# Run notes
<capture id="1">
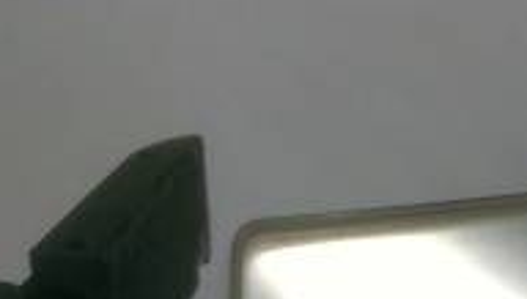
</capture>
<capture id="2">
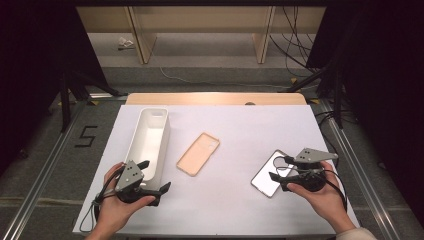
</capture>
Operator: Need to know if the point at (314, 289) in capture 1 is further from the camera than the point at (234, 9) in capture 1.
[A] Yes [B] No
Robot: [B] No
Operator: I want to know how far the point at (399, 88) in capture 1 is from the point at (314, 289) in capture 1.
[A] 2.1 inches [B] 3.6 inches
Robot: [B] 3.6 inches
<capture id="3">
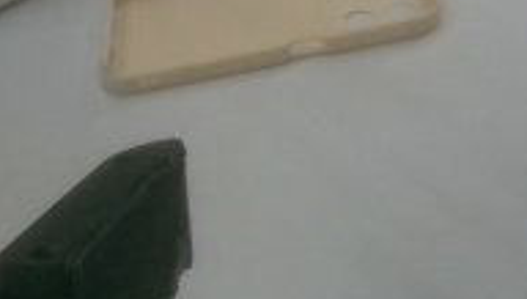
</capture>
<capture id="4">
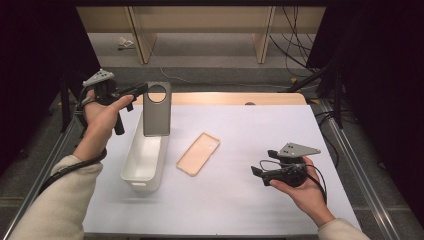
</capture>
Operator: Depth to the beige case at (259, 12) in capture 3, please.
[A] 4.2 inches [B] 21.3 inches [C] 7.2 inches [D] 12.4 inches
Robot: [D] 12.4 inches
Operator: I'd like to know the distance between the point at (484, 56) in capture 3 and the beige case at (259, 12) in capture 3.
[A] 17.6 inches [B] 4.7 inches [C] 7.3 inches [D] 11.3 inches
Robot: [B] 4.7 inches
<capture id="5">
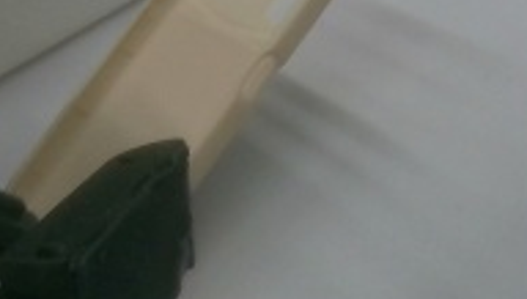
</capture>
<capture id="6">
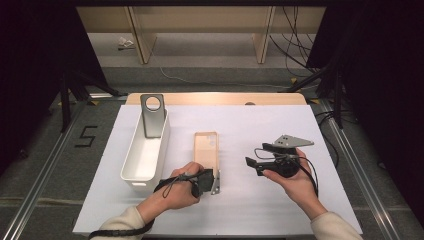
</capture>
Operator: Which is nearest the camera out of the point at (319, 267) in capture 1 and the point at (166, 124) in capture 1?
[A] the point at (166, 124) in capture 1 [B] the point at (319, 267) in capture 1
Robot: [B] the point at (319, 267) in capture 1
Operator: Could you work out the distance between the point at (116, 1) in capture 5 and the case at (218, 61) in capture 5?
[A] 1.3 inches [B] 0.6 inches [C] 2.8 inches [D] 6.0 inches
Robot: [D] 6.0 inches
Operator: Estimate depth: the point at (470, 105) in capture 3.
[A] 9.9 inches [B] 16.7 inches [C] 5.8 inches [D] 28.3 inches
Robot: [A] 9.9 inches
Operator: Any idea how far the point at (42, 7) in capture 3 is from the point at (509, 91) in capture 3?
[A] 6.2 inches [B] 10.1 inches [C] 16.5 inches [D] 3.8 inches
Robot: [B] 10.1 inches
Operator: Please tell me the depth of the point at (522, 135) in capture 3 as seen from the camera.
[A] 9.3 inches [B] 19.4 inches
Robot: [A] 9.3 inches
